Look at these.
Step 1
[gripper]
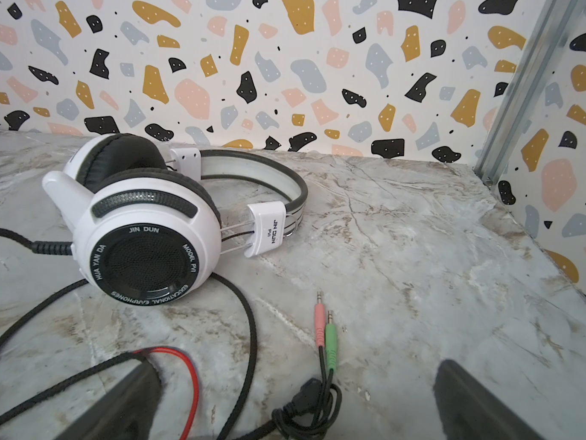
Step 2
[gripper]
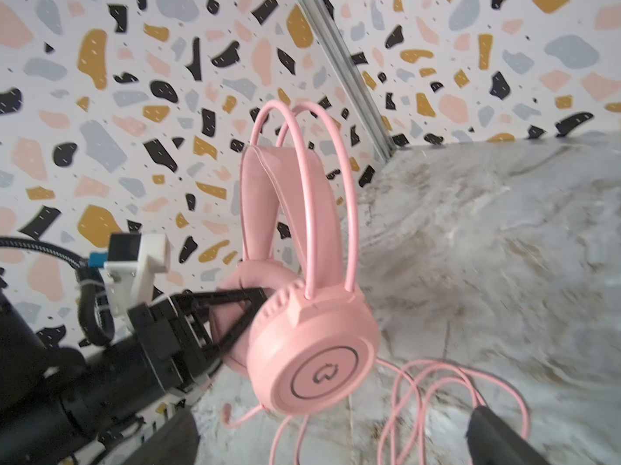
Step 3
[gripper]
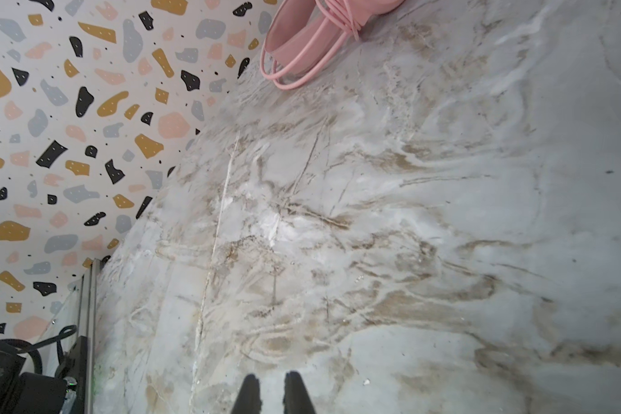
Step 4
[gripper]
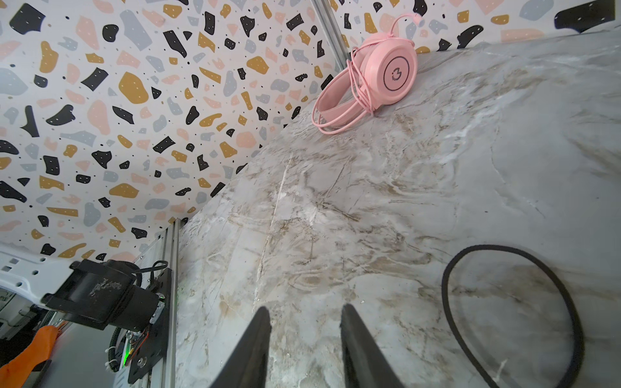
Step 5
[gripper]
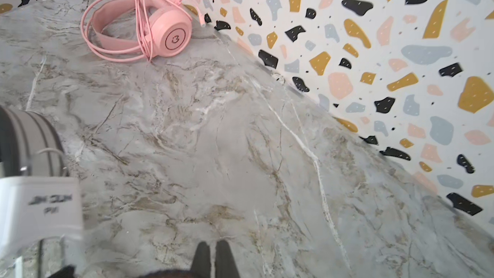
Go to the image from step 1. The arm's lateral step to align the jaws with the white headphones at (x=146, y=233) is ninety-three millimetres to the left.
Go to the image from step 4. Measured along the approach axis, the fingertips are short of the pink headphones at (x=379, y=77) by three hundred fifty-eight millimetres.
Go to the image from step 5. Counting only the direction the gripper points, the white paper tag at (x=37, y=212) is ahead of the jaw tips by twenty-four millimetres.
